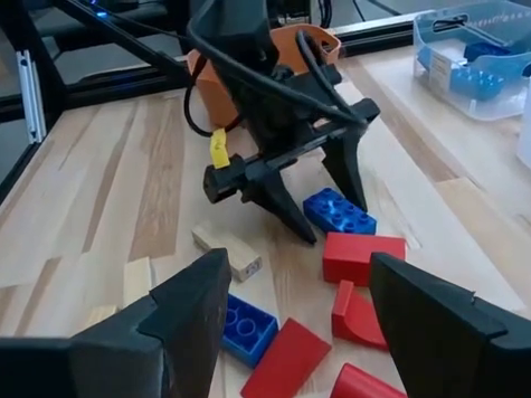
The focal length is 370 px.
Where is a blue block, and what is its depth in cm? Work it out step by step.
Location: (249, 325)
Edge pixels: (232, 353), (255, 308)
Apparent size = √((255 − 232)² + (353 − 308)²) = 51 px
Actual size ≈ 3.4 cm
Distance from the camera = focal length × actual size ÷ apparent size = 370 × 3.4 ÷ 51 = 24.7 cm
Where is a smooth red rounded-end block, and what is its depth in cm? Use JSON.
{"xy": [359, 387], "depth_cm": 20.9}
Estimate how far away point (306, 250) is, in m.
0.327
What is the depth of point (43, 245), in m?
0.382
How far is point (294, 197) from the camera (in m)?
0.386
